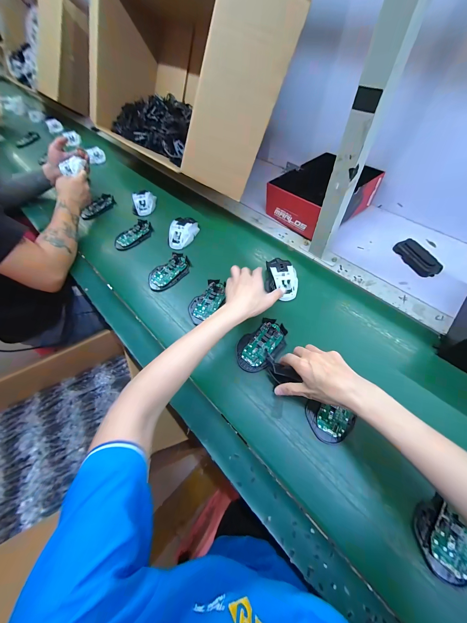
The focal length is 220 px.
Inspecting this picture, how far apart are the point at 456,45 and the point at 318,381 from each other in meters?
0.658

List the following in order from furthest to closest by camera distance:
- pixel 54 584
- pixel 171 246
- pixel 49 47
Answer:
1. pixel 49 47
2. pixel 171 246
3. pixel 54 584

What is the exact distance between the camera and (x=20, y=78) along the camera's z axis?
104.2cm

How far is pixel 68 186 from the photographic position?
0.572 meters

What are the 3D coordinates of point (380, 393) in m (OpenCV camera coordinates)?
(0.180, 0.100, 0.266)

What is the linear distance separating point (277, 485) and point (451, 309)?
48.6cm

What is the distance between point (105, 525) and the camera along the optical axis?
0.174 meters

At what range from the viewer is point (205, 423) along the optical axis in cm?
37.4

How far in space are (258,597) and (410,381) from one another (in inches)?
17.52

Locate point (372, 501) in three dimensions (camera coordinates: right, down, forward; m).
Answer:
(0.196, 0.268, 0.308)

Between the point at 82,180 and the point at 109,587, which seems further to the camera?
the point at 82,180

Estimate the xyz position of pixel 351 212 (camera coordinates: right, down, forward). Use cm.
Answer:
(30.8, -25.7, 56.7)

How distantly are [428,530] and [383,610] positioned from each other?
0.105 metres

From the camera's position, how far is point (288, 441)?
0.353 meters

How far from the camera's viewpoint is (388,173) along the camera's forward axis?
593 millimetres

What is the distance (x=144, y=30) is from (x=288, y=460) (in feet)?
4.439

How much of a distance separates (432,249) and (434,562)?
1.966 feet

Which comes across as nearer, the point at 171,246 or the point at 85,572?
the point at 85,572

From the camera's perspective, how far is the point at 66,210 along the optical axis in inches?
22.35

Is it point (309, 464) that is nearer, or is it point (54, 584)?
point (54, 584)

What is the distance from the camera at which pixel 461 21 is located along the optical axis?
37.4 cm

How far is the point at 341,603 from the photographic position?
26.2cm

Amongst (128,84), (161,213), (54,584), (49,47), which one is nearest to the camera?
(54,584)
